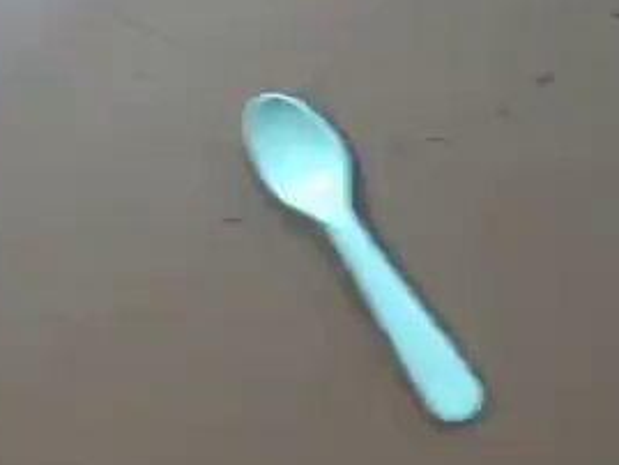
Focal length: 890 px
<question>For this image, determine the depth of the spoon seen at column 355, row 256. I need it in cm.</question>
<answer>about 36 cm</answer>
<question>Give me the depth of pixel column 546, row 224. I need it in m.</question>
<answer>about 0.36 m</answer>
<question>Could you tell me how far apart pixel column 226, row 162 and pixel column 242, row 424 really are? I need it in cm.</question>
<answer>about 11 cm</answer>
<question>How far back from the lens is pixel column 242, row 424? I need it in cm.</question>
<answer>about 38 cm</answer>
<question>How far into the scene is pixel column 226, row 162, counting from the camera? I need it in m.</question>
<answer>about 0.36 m</answer>
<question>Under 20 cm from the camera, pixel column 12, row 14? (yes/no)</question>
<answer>no</answer>
